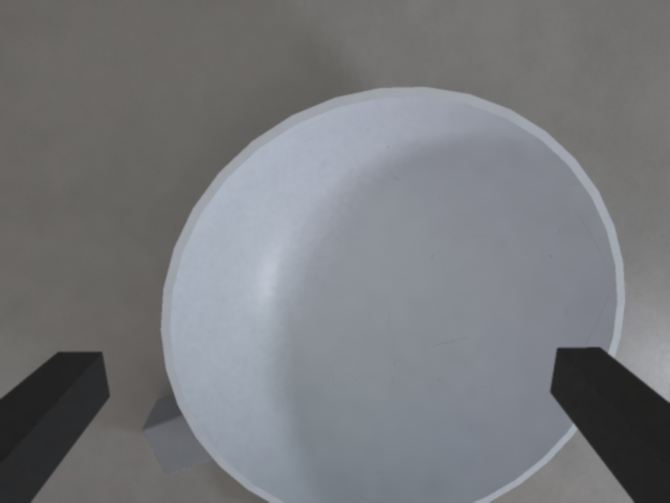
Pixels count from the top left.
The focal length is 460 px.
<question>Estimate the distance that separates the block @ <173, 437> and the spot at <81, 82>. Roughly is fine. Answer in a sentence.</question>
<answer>They're about 158 millimeters apart.</answer>
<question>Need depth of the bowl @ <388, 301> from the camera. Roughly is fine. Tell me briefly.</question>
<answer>Estimated at 226 millimeters.</answer>
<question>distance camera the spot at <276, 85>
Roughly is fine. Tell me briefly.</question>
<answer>Roughly 202 millimeters from the viewpoint.</answer>
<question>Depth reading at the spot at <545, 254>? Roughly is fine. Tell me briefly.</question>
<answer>Maybe 196 millimeters.</answer>
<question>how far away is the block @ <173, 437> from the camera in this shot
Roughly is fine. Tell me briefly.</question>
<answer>About 208 millimeters.</answer>
